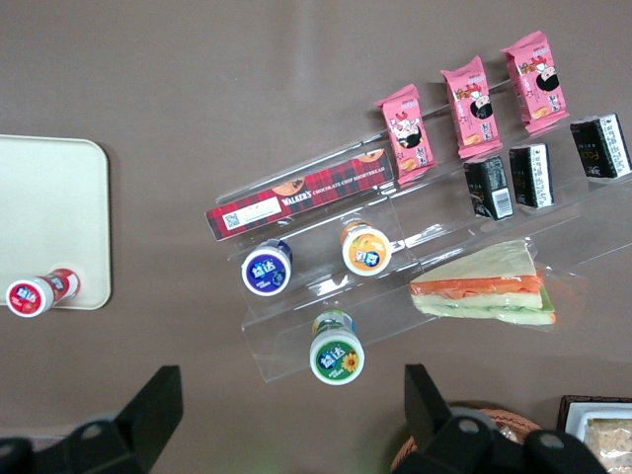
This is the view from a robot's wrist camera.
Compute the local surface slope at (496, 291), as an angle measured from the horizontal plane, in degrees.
44
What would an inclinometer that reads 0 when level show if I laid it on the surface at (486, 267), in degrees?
84
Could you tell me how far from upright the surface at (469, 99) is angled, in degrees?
89
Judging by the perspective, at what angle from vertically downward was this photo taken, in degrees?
8
